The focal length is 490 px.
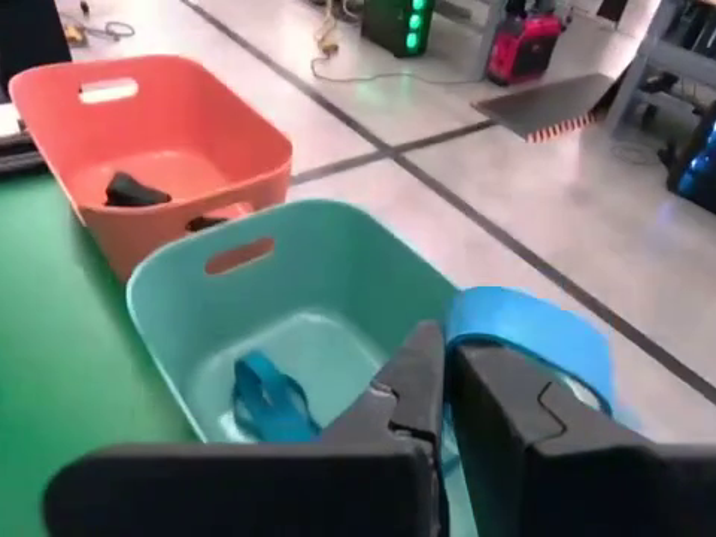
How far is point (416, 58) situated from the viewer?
132.62 inches

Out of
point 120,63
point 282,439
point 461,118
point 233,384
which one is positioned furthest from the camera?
point 461,118

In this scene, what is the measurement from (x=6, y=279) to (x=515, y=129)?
8.911ft

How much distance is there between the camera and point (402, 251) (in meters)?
0.379

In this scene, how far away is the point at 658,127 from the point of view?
2.894 meters

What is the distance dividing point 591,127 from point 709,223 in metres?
0.947

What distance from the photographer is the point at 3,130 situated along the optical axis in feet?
2.022

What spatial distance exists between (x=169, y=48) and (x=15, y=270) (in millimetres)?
3009

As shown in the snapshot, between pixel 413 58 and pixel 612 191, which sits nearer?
pixel 612 191

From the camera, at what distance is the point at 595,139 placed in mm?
2773

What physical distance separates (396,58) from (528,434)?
11.727ft

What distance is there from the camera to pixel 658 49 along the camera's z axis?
2440 millimetres

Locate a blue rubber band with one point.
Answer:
(543, 342)

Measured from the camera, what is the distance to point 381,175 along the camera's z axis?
88.97 inches

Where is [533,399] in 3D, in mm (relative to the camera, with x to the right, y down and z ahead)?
(25, 19, 67)

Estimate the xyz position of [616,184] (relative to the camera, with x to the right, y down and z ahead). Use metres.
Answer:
(1.355, -0.441, 2.424)

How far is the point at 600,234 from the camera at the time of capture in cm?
209.9

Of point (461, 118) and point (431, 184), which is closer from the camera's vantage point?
point (431, 184)
